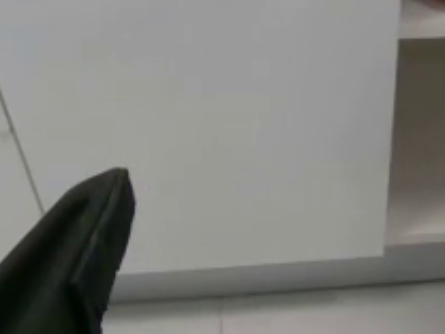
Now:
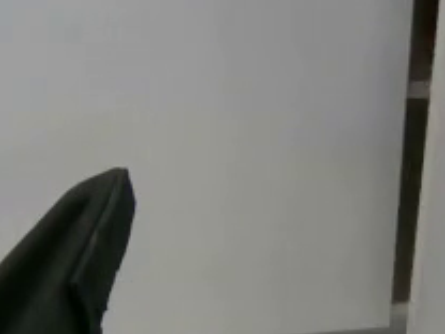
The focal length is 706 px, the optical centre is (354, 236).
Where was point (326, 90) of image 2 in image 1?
[329, 29]
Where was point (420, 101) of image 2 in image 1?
[409, 40]
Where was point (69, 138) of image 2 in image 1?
[104, 68]
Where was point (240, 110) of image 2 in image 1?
[254, 45]
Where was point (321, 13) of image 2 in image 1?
out of view
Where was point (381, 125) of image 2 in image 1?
[377, 63]
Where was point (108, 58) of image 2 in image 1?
out of view
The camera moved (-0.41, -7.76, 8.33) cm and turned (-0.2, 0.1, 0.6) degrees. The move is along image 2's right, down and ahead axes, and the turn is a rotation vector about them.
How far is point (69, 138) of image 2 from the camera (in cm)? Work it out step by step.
Match in image 1: (104, 68)
Lens distortion: small
With the camera's turn undone = (104, 68) rotated by (0.2, -0.1, -0.6) degrees = (101, 68)
Shift in y = 68 − 138 = -70 px
Pixels from centre = 68 − 236 = -168 px
Depth = (focal length × move down − pixels from centre × move ahead) / shift = (706 × (-7.76) − (-168) × 8.33) / (-70) = (-5478.56 − (-1399.44)) / (-70) = -4079.12 / (-70) = 58.3 cm
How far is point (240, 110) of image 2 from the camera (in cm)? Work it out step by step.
Match in image 1: (254, 45)
Lens distortion: small
With the camera's turn undone = (254, 45) rotated by (0.2, -0.1, -0.6) degrees = (251, 43)
Shift in y = 43 − 110 = -67 px
Pixels from centre = 43 − 236 = -193 px
Depth = (focal length × move down − pixels from centre × move ahead) / shift = (706 × (-7.76) − (-193) × 8.33) / (-67) = (-5478.56 − (-1607.69)) / (-67) = -3870.87 / (-67) = 57.8 cm
